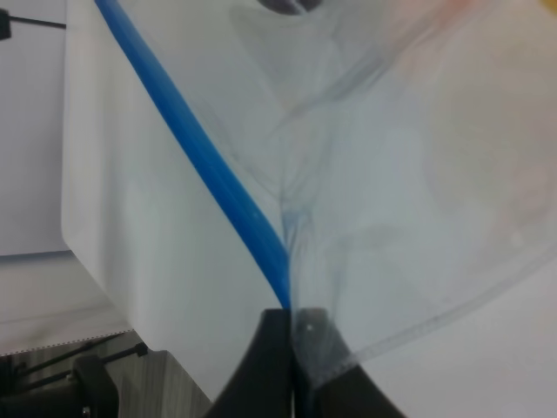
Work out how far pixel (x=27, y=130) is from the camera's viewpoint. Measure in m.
approximately 0.814 m
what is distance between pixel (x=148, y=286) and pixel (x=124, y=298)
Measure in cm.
approximately 8.2 cm
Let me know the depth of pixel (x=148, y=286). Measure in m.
approximately 0.591 m
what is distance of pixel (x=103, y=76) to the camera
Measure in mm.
approximately 643 mm
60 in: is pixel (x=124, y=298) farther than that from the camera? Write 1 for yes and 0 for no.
0
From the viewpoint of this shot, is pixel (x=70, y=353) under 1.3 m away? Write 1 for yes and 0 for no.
0
